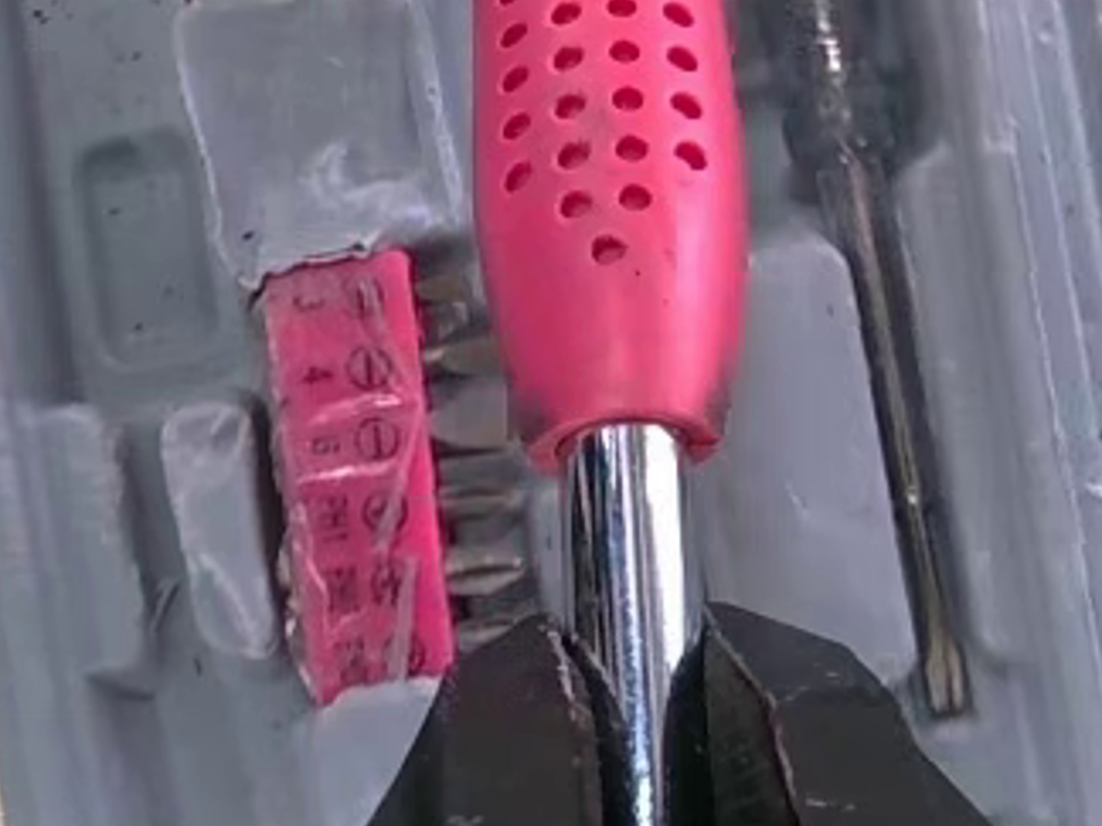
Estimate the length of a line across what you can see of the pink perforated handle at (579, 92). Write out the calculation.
True size ≈ 2.0 cm
Opposite edges: (478, 98), (730, 85)
Size in the image = sqrt((730 - 478)^2 + (98 - 85)^2) = 252 px
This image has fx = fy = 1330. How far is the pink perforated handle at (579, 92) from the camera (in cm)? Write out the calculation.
Depth = focal length * true size / size in the image = 1330 * 2.0 / 252 = 10.6 cm
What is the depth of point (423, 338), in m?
0.145
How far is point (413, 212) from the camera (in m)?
0.144
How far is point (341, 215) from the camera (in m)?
0.143
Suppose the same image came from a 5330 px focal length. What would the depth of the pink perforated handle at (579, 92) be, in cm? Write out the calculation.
Depth = focal length * true size / size in the image = 5330 * 2.0 / 252 = 42.3 cm
